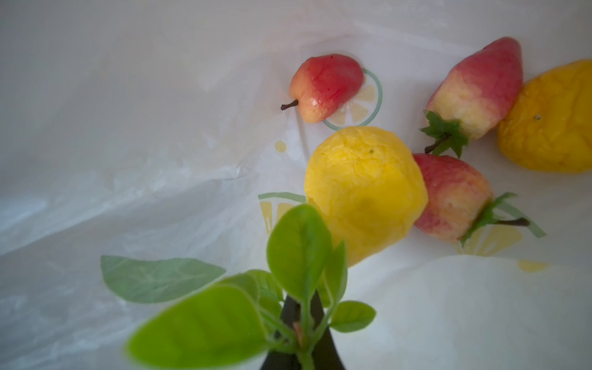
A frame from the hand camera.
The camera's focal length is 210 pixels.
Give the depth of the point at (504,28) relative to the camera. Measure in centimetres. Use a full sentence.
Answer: The distance between the lens and the point at (504,28) is 17.9 cm.
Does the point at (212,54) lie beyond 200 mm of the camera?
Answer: yes
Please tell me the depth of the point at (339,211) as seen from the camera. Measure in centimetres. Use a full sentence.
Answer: The distance between the lens and the point at (339,211) is 9.5 cm.
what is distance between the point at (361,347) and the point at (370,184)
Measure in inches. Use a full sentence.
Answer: The actual distance between the point at (361,347) and the point at (370,184) is close to 6.5 in.
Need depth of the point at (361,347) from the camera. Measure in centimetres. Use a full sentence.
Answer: The range from the camera to the point at (361,347) is 18.3 cm.
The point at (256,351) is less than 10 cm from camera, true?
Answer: yes
